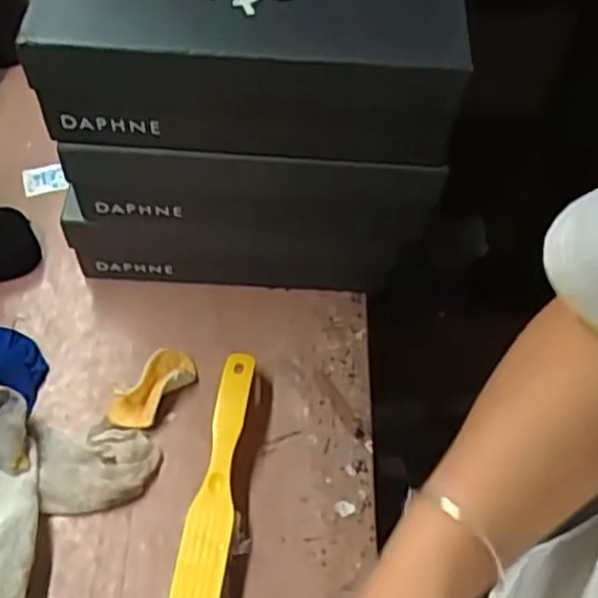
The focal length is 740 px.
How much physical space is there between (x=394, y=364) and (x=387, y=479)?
30.3 cm

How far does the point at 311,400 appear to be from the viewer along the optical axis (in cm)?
66.0

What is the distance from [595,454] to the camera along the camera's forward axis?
1.210 feet

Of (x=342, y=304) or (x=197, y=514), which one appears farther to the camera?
(x=342, y=304)

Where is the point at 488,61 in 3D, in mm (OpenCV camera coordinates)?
(273, -343, 1089)

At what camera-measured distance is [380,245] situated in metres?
0.661

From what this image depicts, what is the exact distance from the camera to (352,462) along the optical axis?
0.637m

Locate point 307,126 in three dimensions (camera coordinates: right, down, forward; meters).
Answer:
(0.005, -0.121, 0.525)

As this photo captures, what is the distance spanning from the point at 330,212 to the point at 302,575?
292mm

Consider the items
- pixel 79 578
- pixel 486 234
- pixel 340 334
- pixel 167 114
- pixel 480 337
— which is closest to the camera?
pixel 167 114

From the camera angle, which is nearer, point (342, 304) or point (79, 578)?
point (79, 578)

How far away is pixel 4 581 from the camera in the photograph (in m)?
0.525

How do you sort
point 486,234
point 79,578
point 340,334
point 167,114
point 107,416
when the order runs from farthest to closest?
point 486,234, point 340,334, point 107,416, point 79,578, point 167,114

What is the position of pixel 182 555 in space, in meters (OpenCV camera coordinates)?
(-0.088, 0.195, 0.562)

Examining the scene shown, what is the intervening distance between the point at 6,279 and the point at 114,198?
6.87 inches

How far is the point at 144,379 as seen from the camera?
2.092 ft

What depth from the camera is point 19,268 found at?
2.314 ft

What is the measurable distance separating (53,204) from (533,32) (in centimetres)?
76.3

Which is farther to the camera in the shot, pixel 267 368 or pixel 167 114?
pixel 267 368

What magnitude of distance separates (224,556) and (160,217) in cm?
27.7

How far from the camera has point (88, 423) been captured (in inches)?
25.50

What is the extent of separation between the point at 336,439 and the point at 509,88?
770 mm

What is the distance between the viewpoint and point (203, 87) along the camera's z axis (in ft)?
1.614
